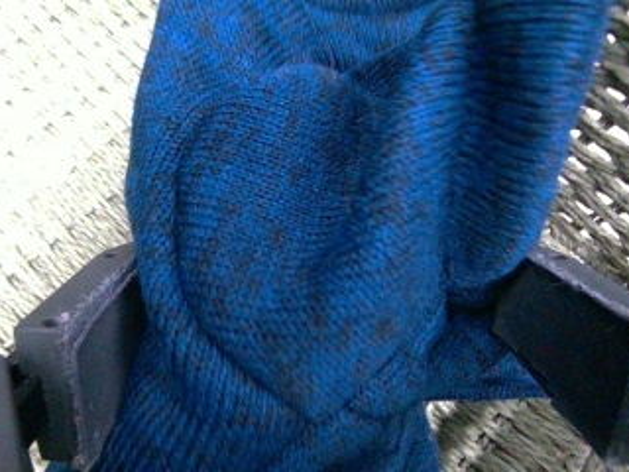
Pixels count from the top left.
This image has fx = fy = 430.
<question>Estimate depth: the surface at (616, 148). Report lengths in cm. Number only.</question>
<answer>15.0</answer>
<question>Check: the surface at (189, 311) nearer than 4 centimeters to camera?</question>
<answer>no</answer>
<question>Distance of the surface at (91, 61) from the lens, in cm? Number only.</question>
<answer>20.7</answer>
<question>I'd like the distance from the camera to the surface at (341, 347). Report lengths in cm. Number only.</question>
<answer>7.6</answer>
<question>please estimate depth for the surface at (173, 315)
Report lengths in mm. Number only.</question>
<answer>76</answer>
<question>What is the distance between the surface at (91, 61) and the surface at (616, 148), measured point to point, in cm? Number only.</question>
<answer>22.9</answer>
